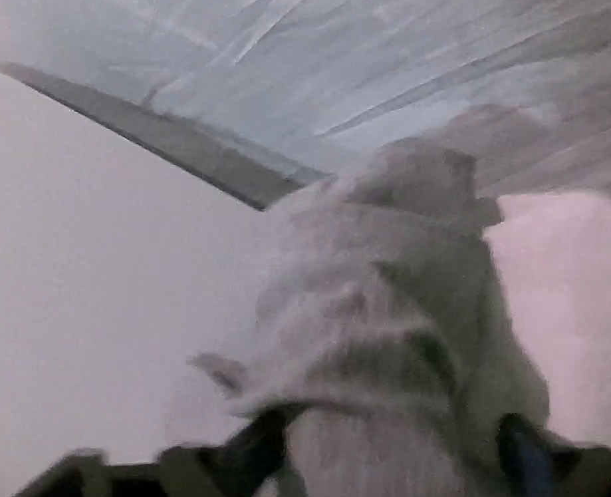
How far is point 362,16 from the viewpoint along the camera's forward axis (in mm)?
299

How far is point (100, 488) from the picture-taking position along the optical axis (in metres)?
0.074

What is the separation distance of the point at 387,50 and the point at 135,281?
283mm

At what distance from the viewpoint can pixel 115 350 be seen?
418 millimetres

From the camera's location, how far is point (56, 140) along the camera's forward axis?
42.0 cm

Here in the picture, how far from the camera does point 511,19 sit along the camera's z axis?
0.819 feet

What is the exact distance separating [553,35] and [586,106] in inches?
1.94

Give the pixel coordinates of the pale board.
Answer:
(51,271)

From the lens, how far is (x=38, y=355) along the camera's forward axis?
0.400 m

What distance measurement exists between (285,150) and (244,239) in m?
0.088

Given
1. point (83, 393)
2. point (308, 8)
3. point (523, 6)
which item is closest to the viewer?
point (523, 6)

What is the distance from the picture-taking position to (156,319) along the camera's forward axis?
430mm

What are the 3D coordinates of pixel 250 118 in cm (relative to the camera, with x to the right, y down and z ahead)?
(-5.0, -11.4, 42.9)

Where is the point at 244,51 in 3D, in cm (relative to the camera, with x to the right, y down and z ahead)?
(-5.1, -15.3, 36.7)

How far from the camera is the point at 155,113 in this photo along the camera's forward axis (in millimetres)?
462

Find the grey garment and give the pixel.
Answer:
(383, 338)

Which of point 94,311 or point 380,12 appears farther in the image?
point 94,311

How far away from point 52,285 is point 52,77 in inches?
8.38

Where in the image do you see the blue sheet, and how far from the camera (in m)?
(450,38), 0.285 m

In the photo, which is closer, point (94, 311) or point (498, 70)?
point (498, 70)

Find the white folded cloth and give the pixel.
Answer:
[576,305]
